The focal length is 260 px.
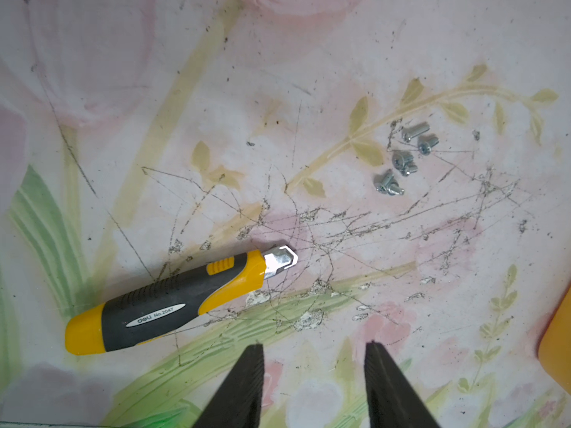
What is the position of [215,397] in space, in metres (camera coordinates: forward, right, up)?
(0.073, -0.018, -0.046)

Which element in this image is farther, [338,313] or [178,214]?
[338,313]

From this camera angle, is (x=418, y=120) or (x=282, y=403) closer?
(x=418, y=120)

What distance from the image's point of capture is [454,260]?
236mm

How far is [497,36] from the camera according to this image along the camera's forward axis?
0.182 meters

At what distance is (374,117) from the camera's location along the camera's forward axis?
0.620 feet

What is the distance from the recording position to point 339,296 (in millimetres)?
229

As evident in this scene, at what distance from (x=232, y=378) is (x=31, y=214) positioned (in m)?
0.181

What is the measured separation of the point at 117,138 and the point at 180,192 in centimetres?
4.6

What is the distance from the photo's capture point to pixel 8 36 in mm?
155

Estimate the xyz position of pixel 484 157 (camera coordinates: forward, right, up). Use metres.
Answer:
(0.209, 0.175, 0.046)

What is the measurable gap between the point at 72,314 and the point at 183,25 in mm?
197

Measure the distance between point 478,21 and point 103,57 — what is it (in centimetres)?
25.3

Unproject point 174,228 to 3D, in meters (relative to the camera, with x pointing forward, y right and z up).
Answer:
(0.195, -0.077, -0.010)

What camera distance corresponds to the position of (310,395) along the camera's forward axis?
25.7 cm

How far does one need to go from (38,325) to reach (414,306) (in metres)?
0.301

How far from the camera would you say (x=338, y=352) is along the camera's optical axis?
24.7 cm

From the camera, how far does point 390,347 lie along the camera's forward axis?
0.255 meters

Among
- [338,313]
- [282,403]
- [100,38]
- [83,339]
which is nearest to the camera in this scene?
[100,38]

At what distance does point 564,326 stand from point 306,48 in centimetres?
38.3

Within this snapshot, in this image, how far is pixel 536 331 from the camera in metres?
0.280

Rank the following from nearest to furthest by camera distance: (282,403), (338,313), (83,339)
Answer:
(83,339), (338,313), (282,403)

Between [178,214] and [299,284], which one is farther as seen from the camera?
[299,284]
